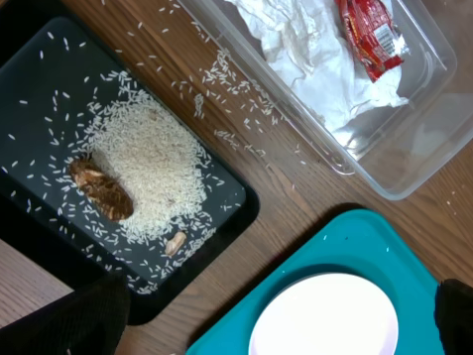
Operator: Range to the red wrapper?
a) 12.3 in b) 7.4 in
Robot: a
Operator: Tell me how long the brown scrap is, end to end.
a) 6.1 in b) 2.9 in c) 1.4 in d) 12.6 in
Robot: b
